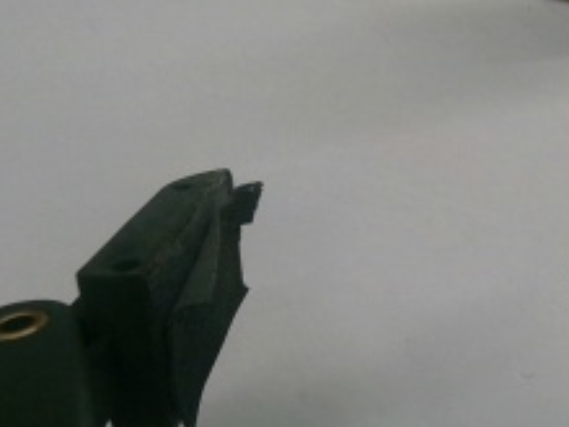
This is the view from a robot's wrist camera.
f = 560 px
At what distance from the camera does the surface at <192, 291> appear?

9 cm.

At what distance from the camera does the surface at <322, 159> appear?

22 cm.

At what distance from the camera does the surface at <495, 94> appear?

26 cm.

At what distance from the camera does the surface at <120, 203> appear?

20 cm.

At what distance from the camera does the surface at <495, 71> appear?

27 cm.

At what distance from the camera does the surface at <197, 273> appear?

9 cm.

